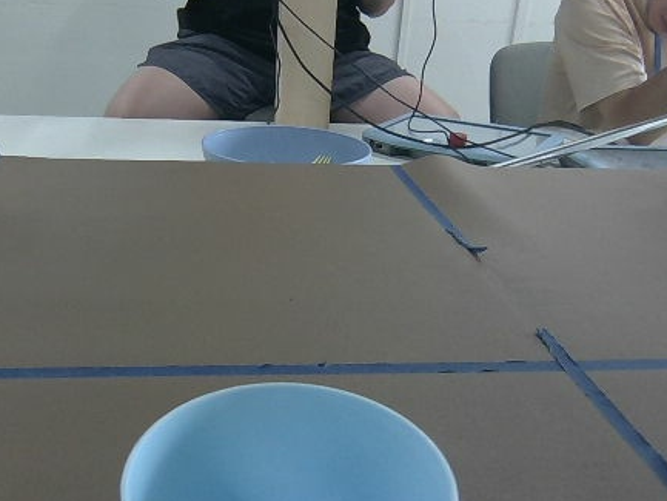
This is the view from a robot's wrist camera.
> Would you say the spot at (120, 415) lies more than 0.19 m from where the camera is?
yes
